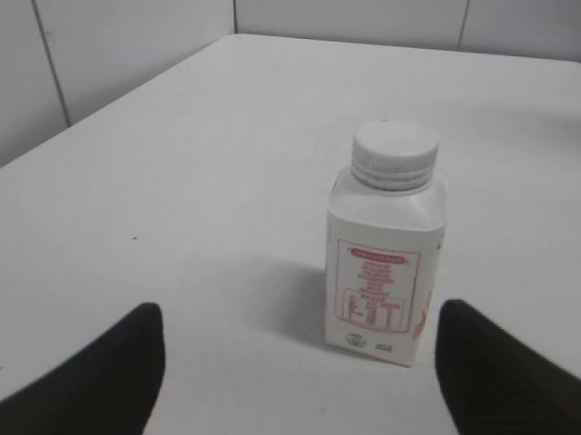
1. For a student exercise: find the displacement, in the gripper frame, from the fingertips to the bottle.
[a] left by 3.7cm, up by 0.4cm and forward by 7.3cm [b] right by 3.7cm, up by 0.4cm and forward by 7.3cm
b
